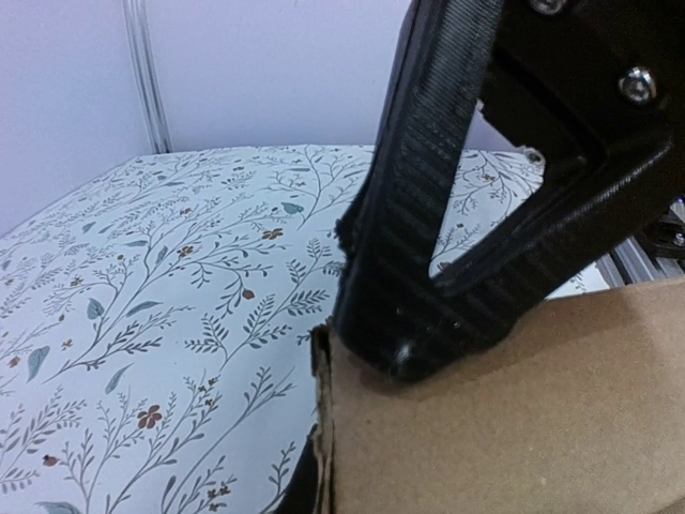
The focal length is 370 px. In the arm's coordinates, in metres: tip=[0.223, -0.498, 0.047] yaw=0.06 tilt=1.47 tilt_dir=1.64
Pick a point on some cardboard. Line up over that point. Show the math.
Cardboard: pixel (562, 420)
Where the gripper would land: (350, 496)
Gap right in the image ≈ 0.044 m
Gap up in the image ≈ -0.023 m (as if seen from straight overhead; perspective puts the point's pixel above the landing spot)
Image right, in the arm's axes = (cos(yaw), sin(yaw)) = (cos(0.06), sin(0.06)) = (0.998, 0.060)
Image up, in the arm's axes = (-sin(yaw), cos(yaw)) = (-0.060, 0.998)
Move = gap right × image right + gap up × image up = 0.044 × (0.998, 0.060) + (-0.023) × (-0.060, 0.998) = (0.045, -0.020) m
New position = tip + move = (0.223, -0.498) + (0.045, -0.020) = (0.268, -0.518) m
Distance to move = √(0.045² + (-0.020)²) = 0.049 m
Lined up before the move (within 0.02 m)? 0.049 ≥ 0.02, so no
